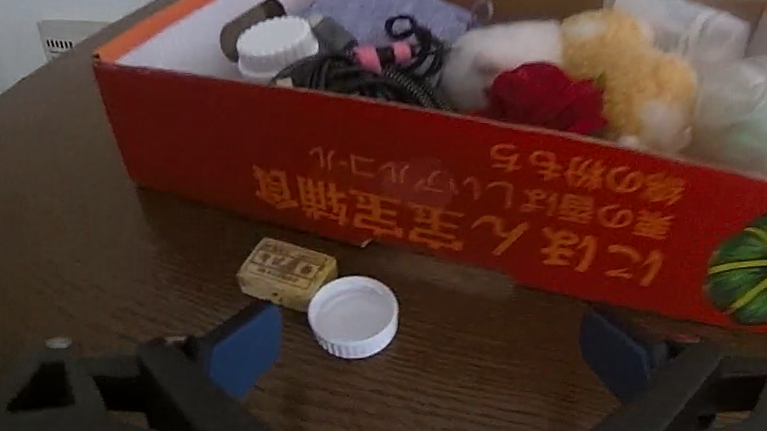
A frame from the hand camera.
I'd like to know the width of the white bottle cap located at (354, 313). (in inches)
1.2
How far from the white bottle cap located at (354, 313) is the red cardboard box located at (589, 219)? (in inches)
3.3
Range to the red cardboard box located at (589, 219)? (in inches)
6.4
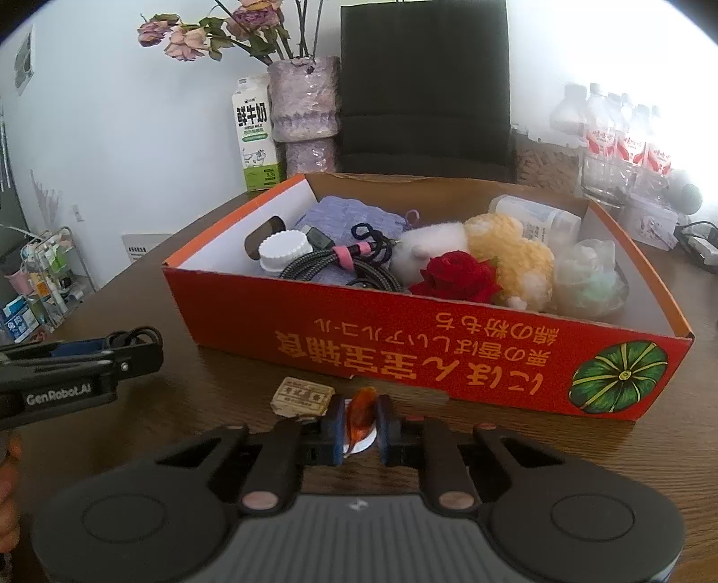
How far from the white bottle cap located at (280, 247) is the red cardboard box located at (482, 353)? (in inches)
6.3
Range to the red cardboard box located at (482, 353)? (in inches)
6.1
